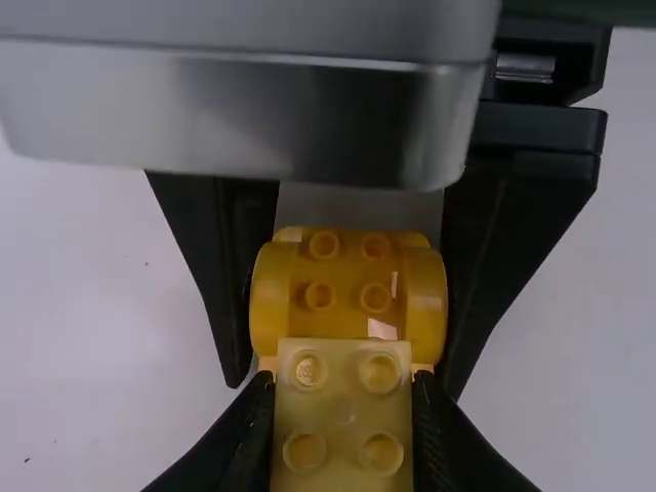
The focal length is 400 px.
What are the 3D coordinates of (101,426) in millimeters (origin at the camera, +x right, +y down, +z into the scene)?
(-80, 60, 135)

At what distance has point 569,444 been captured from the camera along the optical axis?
0.409 ft

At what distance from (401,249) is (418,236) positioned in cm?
1.0

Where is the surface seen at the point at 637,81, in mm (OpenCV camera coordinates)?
(132, -74, 174)

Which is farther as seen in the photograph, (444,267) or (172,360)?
(172,360)

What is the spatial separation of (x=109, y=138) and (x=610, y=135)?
187mm

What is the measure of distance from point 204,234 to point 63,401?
0.316ft

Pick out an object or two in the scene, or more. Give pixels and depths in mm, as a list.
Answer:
- pale-yellow block (343, 416): 88 mm

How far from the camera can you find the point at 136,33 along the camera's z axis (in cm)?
4.3

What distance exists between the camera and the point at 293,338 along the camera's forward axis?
0.310 ft

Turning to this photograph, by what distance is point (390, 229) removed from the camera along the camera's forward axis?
0.511 feet

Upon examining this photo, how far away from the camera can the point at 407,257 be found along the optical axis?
10.6cm

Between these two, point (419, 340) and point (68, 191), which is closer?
point (419, 340)

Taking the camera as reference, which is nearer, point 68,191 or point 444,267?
point 444,267

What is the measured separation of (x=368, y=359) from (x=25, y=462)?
127 mm

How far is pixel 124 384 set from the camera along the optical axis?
0.14 metres

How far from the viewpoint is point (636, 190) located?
0.509ft

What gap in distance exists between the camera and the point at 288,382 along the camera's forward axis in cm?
9.1
